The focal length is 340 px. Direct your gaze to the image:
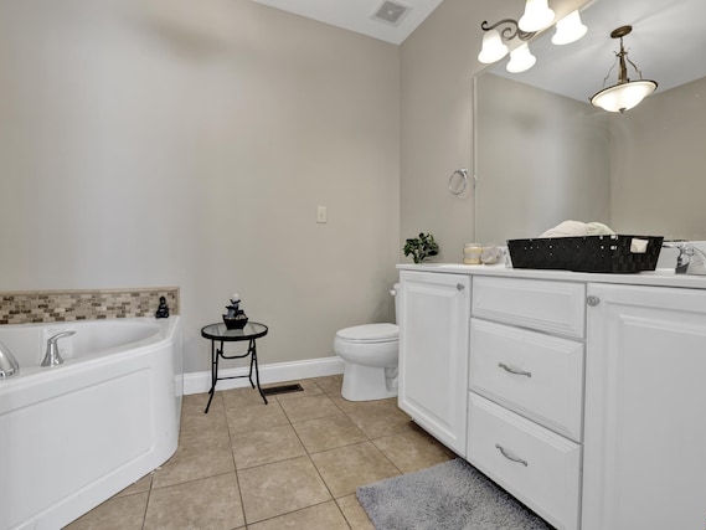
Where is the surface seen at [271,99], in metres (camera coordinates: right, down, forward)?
(-0.56, -1.13, 2.35)

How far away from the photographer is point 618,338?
0.85 meters

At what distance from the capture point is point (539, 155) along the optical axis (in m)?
1.61

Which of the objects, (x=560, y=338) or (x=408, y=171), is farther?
(x=408, y=171)

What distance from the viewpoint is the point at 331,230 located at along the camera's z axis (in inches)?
99.9

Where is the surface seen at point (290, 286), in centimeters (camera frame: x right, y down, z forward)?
(-44, 15, 243)

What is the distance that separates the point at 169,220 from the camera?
2.12m

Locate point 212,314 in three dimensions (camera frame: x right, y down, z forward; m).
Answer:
(-0.91, 0.32, 2.24)

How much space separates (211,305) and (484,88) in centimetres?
209

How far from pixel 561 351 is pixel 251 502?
1169 mm

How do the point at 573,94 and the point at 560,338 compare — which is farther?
the point at 573,94

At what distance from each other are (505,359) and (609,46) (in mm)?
1247

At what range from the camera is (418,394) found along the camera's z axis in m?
1.61

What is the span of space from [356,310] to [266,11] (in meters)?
2.18

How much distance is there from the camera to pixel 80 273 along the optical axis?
196 cm

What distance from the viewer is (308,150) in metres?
2.45

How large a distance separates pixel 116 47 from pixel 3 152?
831 millimetres

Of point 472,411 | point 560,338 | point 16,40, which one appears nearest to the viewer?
point 560,338

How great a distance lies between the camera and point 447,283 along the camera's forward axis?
1.44 meters

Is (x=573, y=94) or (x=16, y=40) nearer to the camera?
(x=573, y=94)

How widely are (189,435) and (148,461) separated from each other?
0.31 meters

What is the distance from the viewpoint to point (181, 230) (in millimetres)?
2149

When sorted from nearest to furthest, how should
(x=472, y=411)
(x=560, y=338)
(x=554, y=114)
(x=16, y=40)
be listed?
(x=560, y=338) → (x=472, y=411) → (x=554, y=114) → (x=16, y=40)
